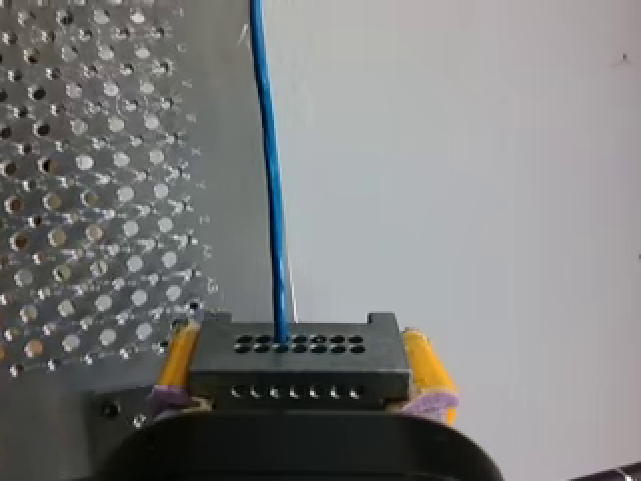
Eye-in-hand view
Q: Depth of the spot at pixel <515, 89> from the viewer?
A: 0.424 m.
Q: So how far is the spot at pixel <189, 313> from the spot at pixel <261, 205>?
A: 0.079 m.
Q: I want the depth gap: how far behind the spot at pixel <261, 205> is the spot at pixel <617, 89>?
A: 0.081 m.
Q: Give me the depth of the spot at pixel <619, 111>.
A: 0.451 m.
Q: Estimate the distance between the camera and the spot at pixel <189, 313>.
A: 0.356 m.
Q: please estimate depth for the spot at pixel <215, 153>
A: 0.361 m.
Q: How far away does the spot at pixel <307, 131> sit from the point where this was shot?
A: 0.380 m.
Q: How far from the spot at pixel <515, 89> is the spot at pixel <307, 131>?
A: 0.152 m.
